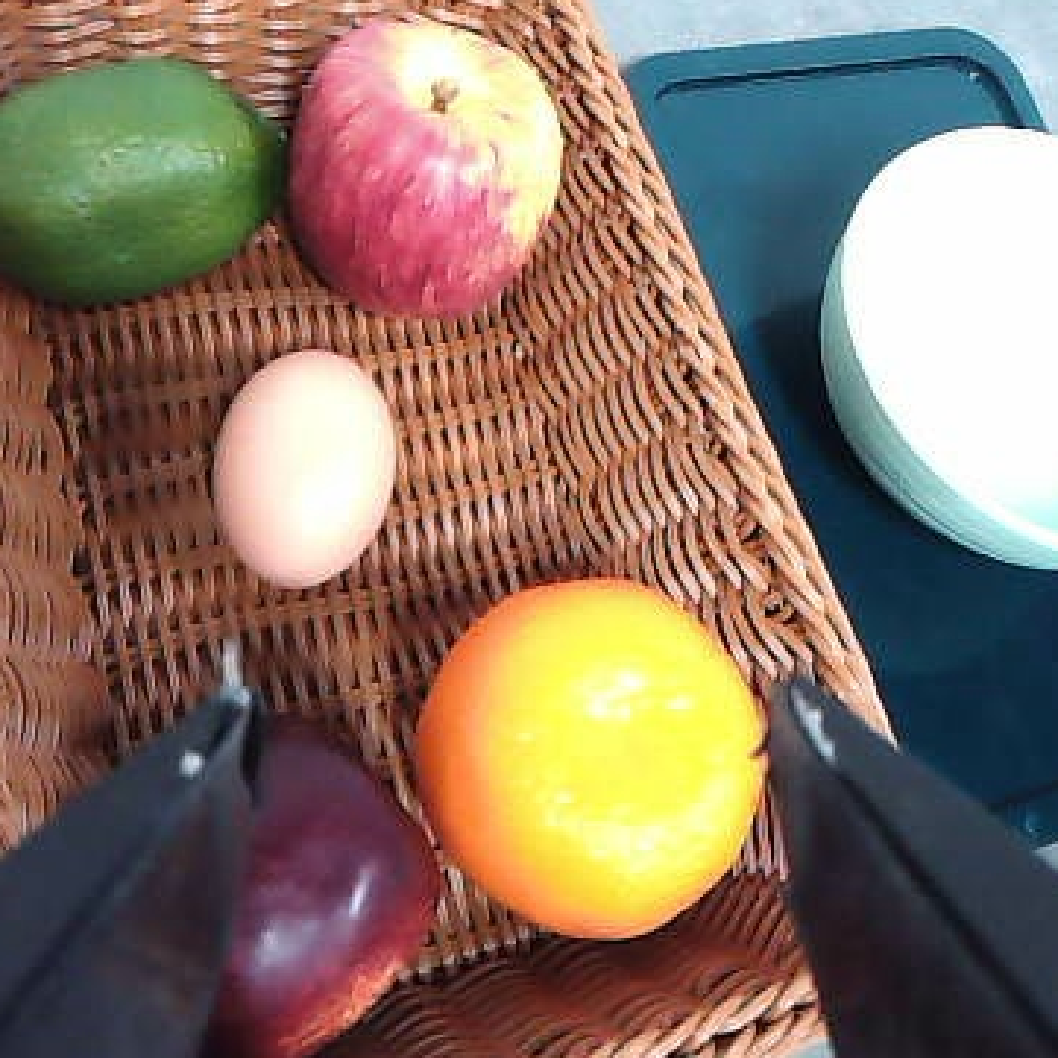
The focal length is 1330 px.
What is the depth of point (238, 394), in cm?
33.1
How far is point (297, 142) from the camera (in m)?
0.341
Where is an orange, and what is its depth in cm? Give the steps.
Pixel: (590, 728)
Edges: (467, 631), (716, 880)
Span in the image = sqrt((716 - 467)^2 + (880 - 631)^2) = 352 px
True span ≈ 7.6 cm
Distance = focal length * true span / span in the image = 1330 * 7.6 / 352 = 28.7 cm
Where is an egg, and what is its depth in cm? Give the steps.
Pixel: (303, 470)
Edges: (303, 353), (303, 587)
Span in the image = 587 - 353 = 234 px
True span ≈ 5.8 cm
Distance = focal length * true span / span in the image = 1330 * 5.8 / 234 = 33.0 cm
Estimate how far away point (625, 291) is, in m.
0.361
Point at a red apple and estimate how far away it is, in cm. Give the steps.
Pixel: (426, 133)
Edges: (387, 312), (458, 31)
Span in the image = sqrt((458 - 387)^2 + (312 - 31)^2) = 290 px
True span ≈ 7.6 cm
Distance = focal length * true span / span in the image = 1330 * 7.6 / 290 = 34.9 cm
